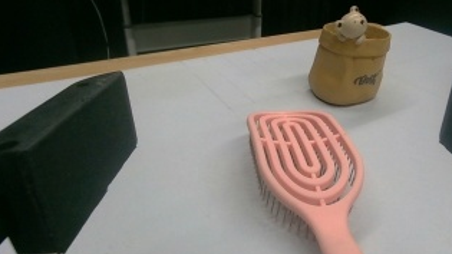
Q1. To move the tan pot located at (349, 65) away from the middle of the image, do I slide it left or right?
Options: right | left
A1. right

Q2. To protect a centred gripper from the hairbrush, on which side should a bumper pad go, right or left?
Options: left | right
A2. right

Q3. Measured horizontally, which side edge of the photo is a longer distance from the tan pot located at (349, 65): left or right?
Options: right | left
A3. left

